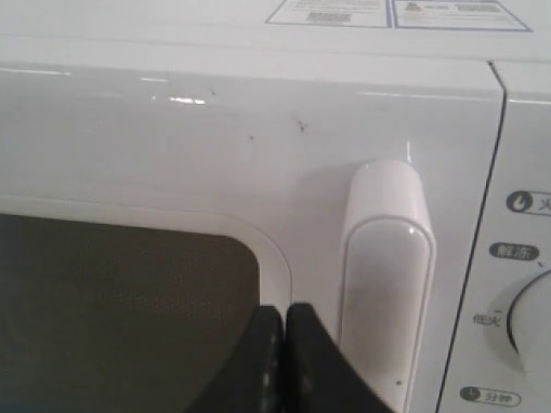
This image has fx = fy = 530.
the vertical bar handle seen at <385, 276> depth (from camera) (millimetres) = 121
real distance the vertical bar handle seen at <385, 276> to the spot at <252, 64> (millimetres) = 71
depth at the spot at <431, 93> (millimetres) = 135
